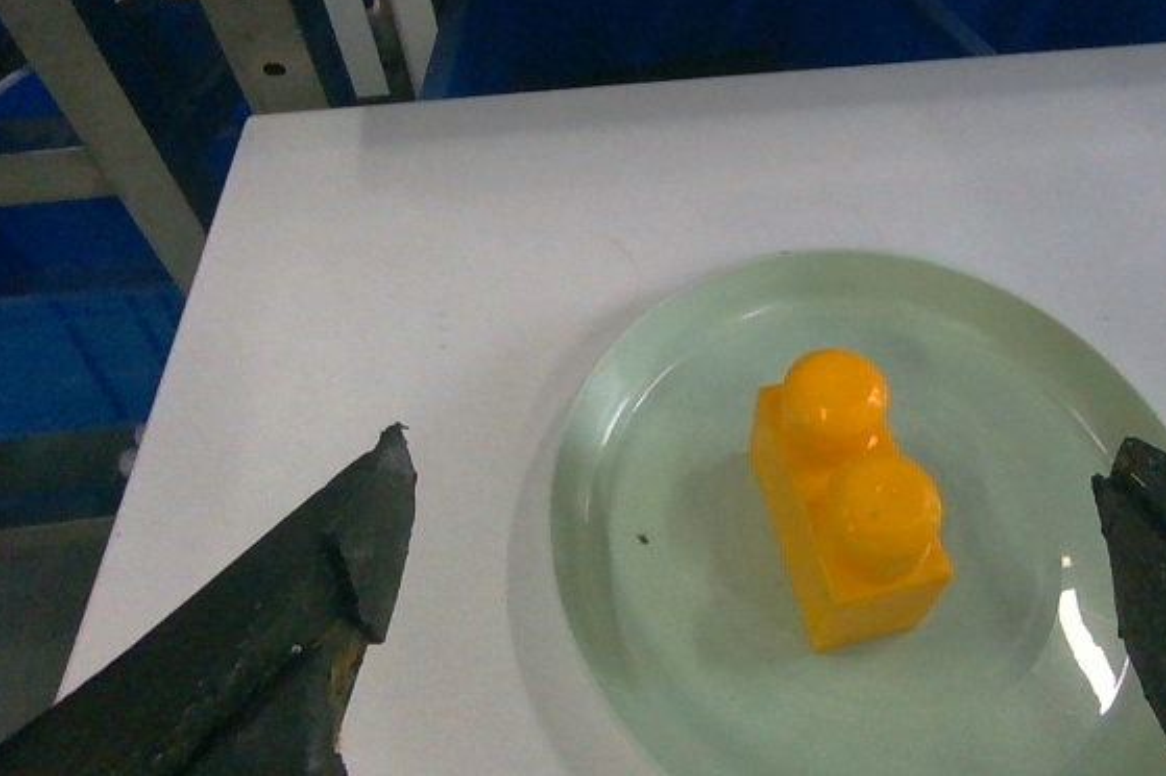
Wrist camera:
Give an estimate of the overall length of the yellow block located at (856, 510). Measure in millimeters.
About 74mm.
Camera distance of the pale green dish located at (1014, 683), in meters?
About 0.22m.
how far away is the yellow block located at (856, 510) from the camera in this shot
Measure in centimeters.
About 19cm.
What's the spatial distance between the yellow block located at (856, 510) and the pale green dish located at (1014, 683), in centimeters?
About 8cm.
